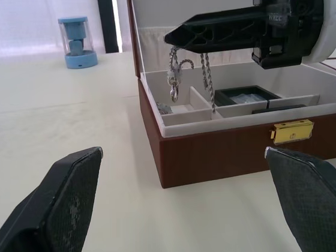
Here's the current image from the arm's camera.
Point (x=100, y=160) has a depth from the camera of 10cm.
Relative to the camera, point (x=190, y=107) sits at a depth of 33cm.
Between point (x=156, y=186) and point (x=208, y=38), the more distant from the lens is point (x=156, y=186).
